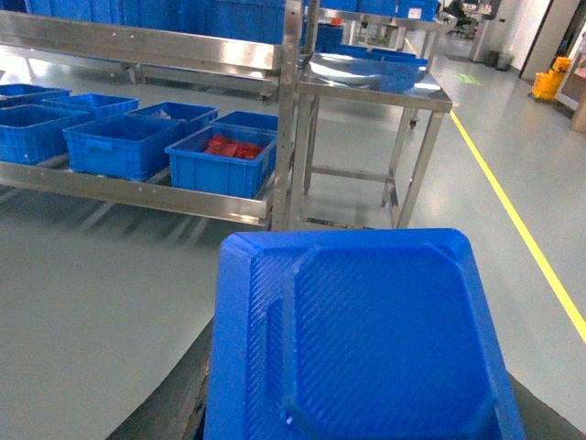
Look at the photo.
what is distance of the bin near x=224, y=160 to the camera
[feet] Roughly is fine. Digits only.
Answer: 4
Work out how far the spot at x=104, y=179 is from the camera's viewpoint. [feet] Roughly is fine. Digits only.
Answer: 5
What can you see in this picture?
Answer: A blue object is close to the camera in the foreground, with blue plastic bins on a metal rack, a metal table and a yellow floor line behind it.
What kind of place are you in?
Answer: An industrial or warehouse-like space
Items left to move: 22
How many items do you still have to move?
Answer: There are 22 items left to move.
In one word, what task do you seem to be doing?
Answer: Handling
